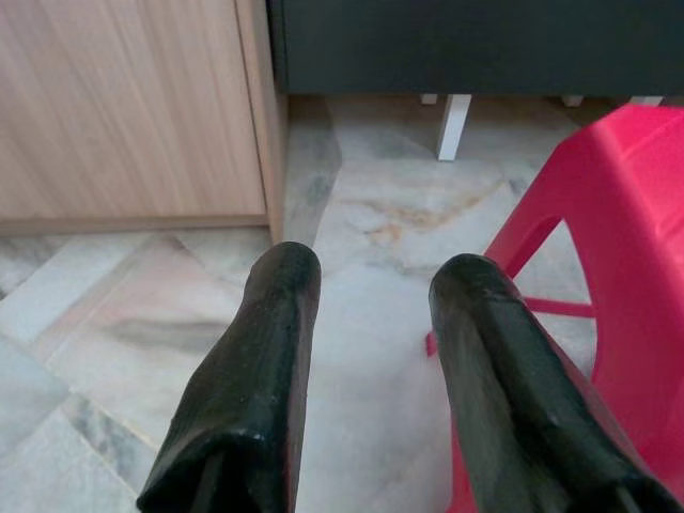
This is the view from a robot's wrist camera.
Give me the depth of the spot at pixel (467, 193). roughly 934 mm
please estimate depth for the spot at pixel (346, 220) roughly 869 mm
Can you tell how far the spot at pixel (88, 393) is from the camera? roughly 622 mm
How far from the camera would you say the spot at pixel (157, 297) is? roughly 733 mm
